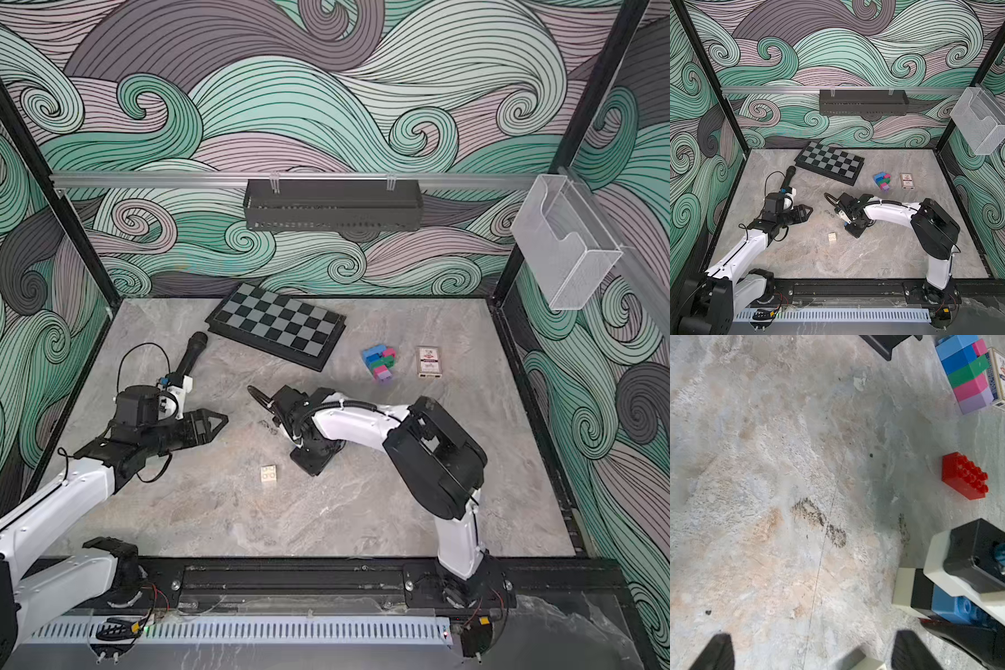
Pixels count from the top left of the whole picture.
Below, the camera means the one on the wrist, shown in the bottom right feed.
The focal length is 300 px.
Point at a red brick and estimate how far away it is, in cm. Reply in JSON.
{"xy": [964, 475], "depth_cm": 34.7}
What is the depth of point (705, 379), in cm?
20.1
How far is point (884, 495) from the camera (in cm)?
28.5
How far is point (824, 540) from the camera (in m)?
0.233
